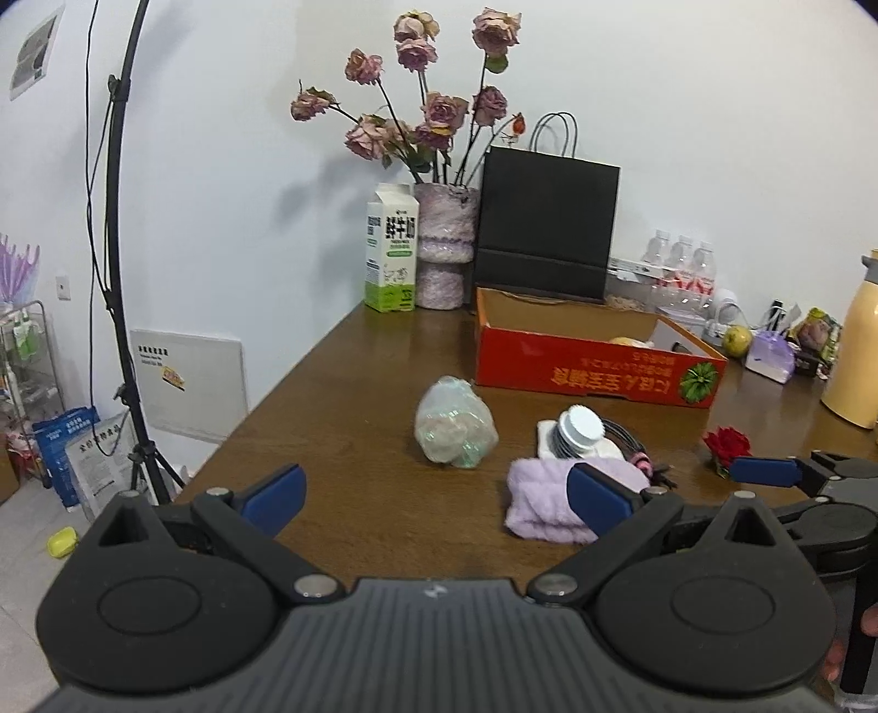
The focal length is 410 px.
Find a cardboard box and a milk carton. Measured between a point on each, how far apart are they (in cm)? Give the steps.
Cardboard box: at (553, 347), depth ≈ 44.4 cm
Milk carton: at (391, 214), depth ≈ 68.1 cm
Gap across the image ≈ 32.2 cm
Depth gap = 68.1 - 44.4 = 23.7 cm
Straight-line distance = sqrt(gap across the image^2 + depth gap^2) = sqrt(32.2^2 + 23.7^2) = 40.0 cm
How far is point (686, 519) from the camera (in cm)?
8.2
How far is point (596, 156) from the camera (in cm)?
75.1
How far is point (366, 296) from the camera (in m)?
0.773
